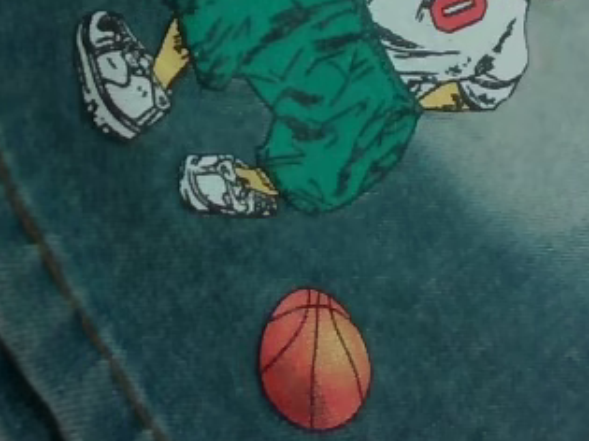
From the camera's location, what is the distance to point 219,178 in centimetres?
22.1

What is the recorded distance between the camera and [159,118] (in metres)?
0.215

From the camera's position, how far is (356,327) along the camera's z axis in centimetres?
23.4

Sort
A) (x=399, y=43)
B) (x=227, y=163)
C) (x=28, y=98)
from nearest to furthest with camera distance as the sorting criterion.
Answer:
1. (x=28, y=98)
2. (x=227, y=163)
3. (x=399, y=43)

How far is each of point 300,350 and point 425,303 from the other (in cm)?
3.7

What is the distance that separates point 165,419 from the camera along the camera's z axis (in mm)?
200

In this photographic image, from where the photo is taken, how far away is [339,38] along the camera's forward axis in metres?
0.252

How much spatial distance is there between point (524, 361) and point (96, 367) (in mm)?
110

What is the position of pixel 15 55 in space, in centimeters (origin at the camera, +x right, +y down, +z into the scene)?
(-4.9, -2.9, 19.5)

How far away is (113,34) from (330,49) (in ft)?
0.187

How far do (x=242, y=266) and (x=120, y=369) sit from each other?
0.035m

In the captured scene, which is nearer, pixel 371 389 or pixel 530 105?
pixel 371 389

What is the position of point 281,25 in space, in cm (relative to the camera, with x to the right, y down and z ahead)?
(-0.3, -4.1, 24.0)

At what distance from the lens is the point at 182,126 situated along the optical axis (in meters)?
0.219

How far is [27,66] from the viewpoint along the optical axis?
0.197 meters

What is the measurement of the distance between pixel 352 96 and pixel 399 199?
25mm

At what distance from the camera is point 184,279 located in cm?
21.0

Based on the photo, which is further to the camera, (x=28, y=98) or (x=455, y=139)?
(x=455, y=139)

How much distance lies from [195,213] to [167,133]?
16mm

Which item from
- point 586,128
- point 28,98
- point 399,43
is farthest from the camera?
point 586,128

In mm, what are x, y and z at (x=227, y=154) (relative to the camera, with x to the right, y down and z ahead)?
(-13, -13, 225)

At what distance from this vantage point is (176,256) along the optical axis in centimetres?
21.0

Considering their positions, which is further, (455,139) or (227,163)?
(455,139)
